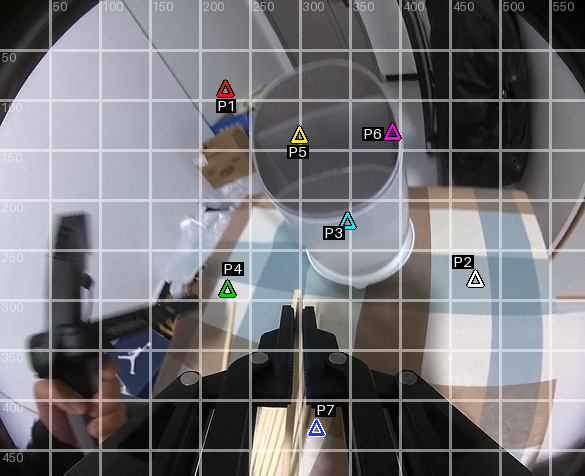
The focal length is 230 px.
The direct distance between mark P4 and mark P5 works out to 204 millimeters.
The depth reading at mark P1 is 1163 millimeters.
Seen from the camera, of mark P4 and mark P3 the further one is mark P4.
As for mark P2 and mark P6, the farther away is mark P2.
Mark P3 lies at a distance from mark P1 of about 1590 millimeters.
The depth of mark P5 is 160 millimeters.
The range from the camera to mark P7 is 151 millimeters.
